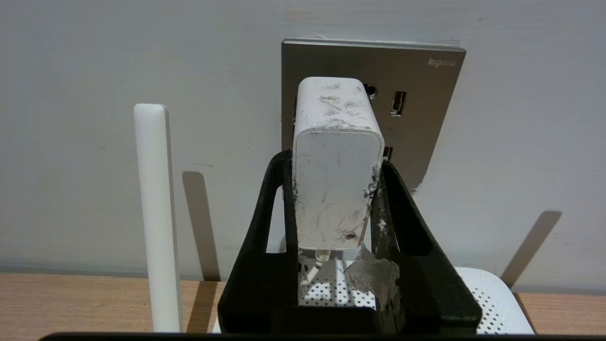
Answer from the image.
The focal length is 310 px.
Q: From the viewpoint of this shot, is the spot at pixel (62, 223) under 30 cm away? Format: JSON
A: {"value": true}
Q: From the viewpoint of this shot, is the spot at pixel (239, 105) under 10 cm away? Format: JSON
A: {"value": false}
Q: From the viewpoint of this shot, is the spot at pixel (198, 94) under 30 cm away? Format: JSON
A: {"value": true}
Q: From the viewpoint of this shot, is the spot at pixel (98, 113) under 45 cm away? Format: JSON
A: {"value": true}
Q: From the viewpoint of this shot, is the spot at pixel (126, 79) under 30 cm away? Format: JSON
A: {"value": true}
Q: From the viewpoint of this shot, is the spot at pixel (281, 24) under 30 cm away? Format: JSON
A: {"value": true}
